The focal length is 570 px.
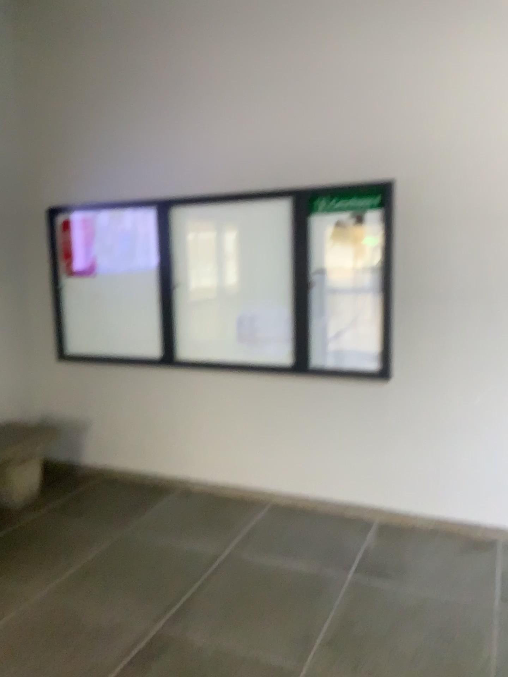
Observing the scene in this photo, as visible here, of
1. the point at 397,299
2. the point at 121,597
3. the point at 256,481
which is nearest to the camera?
the point at 121,597

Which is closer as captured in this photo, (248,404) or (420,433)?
(420,433)

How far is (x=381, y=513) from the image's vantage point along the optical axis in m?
3.43

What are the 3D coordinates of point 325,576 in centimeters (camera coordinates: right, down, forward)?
(36, 121, 280)

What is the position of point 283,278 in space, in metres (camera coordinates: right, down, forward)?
(0.19, -0.33, 3.55)

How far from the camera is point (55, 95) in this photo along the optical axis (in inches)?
161

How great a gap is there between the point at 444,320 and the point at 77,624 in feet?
7.78

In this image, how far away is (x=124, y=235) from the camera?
13.1ft

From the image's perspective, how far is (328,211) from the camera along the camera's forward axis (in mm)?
3365

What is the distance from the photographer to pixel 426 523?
329 centimetres

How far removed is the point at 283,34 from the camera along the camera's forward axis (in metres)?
3.35

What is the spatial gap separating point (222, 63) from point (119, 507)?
113 inches

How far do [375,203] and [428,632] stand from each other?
2.16 m

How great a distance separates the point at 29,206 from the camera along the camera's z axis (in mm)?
4219

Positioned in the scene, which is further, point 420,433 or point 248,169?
point 248,169

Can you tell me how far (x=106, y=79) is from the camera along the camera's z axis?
3893 mm

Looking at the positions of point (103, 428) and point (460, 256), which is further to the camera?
point (103, 428)

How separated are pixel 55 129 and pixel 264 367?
231 cm

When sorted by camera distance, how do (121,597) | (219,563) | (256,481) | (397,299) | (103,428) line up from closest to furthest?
(121,597) → (219,563) → (397,299) → (256,481) → (103,428)

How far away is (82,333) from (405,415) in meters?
2.41

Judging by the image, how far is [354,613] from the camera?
252 centimetres

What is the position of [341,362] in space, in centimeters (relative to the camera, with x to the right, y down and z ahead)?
(54, 19, 345)

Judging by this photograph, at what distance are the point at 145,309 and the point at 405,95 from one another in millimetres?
2139
